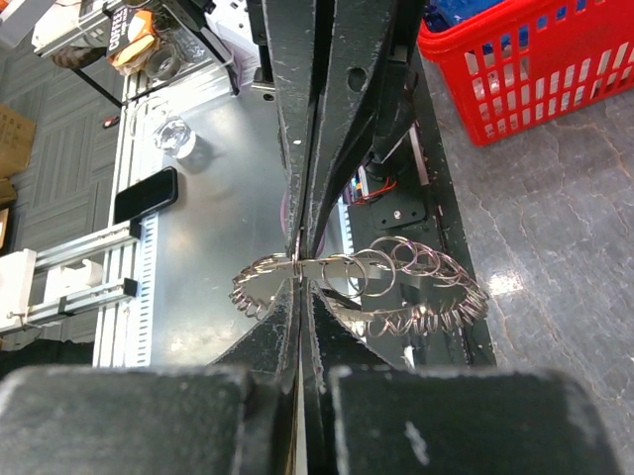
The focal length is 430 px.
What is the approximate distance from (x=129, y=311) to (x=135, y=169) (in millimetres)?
290

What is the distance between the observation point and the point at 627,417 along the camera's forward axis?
1.343 feet

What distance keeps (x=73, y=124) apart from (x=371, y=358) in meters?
2.93

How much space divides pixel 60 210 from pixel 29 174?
0.51 metres

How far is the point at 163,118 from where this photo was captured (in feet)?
2.79

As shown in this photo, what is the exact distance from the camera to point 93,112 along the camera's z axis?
8.091 ft

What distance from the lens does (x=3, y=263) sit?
2.606ft

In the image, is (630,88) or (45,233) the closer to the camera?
(630,88)

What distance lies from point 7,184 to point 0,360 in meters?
2.12

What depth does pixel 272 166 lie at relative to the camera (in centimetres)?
69.2

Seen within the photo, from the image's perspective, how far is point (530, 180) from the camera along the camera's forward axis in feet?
1.71

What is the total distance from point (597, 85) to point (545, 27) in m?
0.16

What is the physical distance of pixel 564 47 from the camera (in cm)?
40.3

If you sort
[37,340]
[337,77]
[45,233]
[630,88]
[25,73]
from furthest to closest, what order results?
[25,73]
[45,233]
[37,340]
[630,88]
[337,77]

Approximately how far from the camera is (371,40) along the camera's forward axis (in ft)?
0.52

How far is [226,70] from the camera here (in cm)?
79.5

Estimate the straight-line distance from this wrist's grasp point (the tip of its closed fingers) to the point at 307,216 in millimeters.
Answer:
45

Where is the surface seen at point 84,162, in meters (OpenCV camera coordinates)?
(-1.290, -0.415, 2.325)

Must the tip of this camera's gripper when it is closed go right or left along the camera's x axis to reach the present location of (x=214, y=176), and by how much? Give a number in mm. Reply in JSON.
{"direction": "left", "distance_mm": 173}

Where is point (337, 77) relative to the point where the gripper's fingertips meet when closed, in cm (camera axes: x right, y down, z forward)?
(1.4, -8.0, 1.7)

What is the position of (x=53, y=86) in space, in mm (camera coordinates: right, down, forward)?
(-1757, -1009, 2784)

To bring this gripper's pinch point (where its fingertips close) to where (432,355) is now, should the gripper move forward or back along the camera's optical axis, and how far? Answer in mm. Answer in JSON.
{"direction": "forward", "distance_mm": 346}

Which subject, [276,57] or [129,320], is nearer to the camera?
[276,57]

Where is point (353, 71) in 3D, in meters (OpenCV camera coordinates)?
(0.014, -0.065, 0.167)

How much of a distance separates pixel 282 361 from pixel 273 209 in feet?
1.94

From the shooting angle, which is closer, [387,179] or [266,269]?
[266,269]

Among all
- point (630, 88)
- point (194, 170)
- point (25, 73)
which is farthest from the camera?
point (25, 73)
